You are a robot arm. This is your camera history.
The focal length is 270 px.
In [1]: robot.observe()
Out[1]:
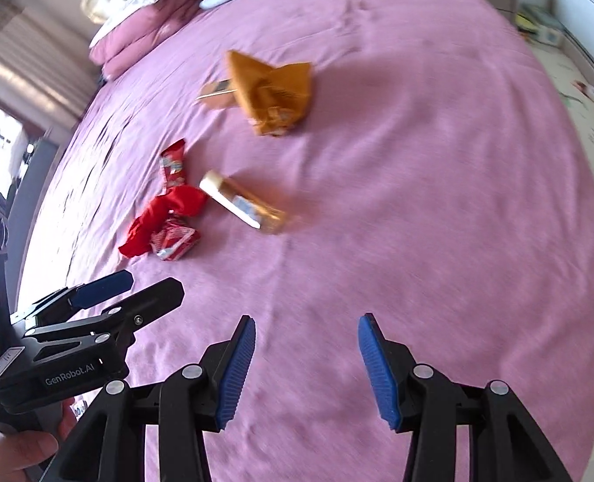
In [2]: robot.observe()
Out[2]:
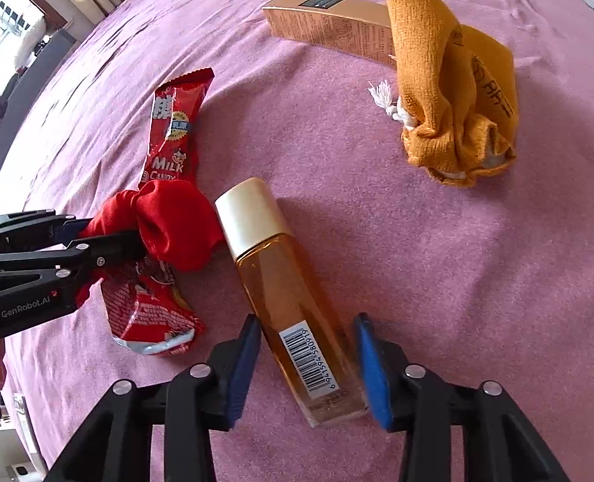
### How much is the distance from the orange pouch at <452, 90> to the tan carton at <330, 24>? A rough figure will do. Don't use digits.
twelve centimetres

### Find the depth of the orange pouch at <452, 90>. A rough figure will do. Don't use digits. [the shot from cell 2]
eight centimetres

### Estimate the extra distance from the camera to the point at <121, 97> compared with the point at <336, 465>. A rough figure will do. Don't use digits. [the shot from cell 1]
sixty-five centimetres

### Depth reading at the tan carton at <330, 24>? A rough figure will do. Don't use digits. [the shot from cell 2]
fifteen centimetres

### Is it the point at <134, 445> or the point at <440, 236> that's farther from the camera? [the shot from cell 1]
the point at <440, 236>

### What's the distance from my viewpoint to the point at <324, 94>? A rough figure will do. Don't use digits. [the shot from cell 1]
thirty-two centimetres

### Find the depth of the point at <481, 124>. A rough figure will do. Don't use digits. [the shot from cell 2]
eight centimetres

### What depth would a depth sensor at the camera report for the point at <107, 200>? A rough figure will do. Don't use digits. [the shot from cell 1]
fifty centimetres

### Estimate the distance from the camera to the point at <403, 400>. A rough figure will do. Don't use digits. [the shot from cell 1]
seven centimetres

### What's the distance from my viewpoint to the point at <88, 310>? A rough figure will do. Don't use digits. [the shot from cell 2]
eighteen centimetres

